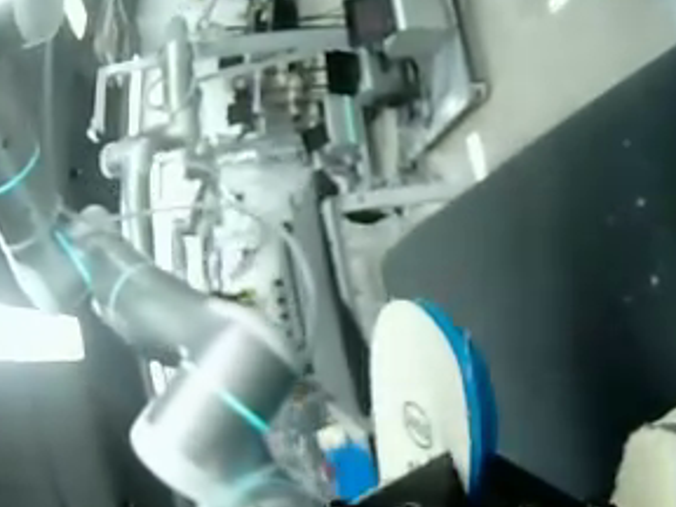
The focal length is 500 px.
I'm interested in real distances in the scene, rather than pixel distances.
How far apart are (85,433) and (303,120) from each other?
341.2 cm

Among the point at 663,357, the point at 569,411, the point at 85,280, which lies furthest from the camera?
the point at 85,280

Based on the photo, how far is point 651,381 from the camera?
22.7 centimetres

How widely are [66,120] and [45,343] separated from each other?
2378 millimetres

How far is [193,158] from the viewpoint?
1963 mm

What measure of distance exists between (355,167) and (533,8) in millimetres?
2023

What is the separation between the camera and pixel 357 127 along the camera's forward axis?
329.0 centimetres

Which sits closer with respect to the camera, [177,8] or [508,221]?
[508,221]

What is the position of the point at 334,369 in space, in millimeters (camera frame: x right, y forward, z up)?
(-18, 1527, -360)

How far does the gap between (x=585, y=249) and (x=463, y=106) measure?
1.66 metres

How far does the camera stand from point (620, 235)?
24.2 centimetres

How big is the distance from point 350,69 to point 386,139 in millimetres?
688

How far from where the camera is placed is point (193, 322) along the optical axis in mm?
448

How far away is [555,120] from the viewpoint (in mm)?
1357

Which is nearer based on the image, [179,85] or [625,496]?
[625,496]

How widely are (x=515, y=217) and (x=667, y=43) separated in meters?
0.90

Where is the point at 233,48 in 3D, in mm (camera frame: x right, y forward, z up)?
(-489, 1988, 871)

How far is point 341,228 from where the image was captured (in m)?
1.39

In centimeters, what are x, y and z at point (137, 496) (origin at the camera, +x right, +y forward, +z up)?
(-226.5, 448.8, -242.3)

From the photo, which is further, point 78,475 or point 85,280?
point 78,475

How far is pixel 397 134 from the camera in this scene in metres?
2.64

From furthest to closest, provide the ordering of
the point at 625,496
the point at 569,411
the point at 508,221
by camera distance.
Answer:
the point at 508,221 > the point at 569,411 > the point at 625,496

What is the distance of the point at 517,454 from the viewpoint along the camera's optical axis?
40.2cm
